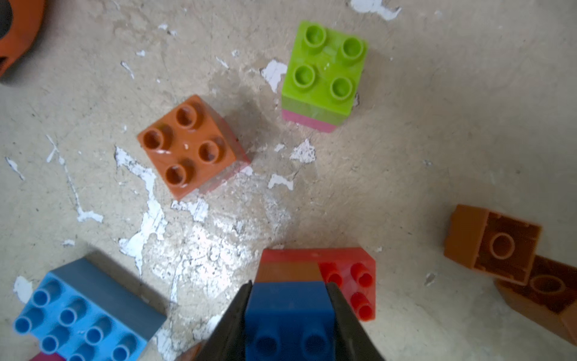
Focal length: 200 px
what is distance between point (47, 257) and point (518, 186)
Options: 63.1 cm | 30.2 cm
30.2 cm

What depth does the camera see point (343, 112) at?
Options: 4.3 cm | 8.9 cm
8.9 cm

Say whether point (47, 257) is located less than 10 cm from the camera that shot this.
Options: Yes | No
No

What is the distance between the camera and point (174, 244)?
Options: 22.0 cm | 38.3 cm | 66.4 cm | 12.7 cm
12.7 cm

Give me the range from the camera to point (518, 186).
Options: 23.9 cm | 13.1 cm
13.1 cm

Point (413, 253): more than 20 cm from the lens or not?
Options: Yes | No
No

